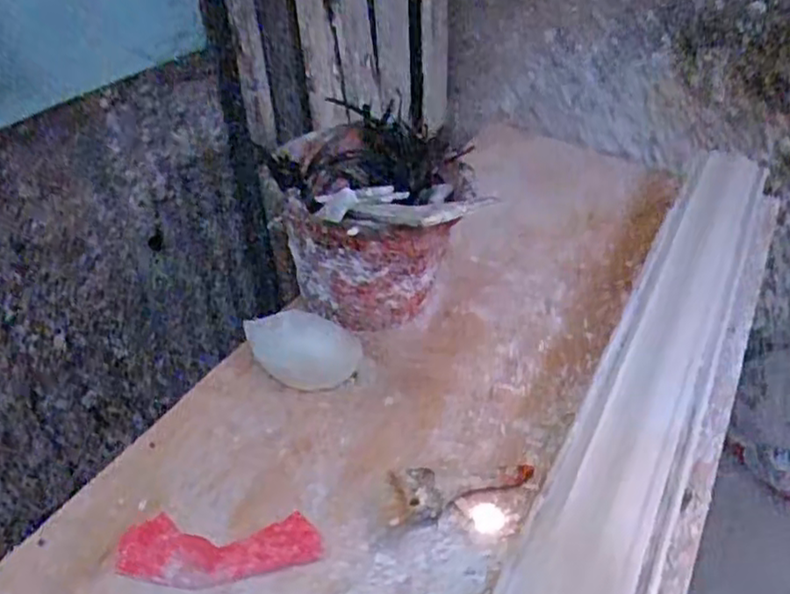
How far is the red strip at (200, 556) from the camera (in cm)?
71.8
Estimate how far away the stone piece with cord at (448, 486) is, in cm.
76.6
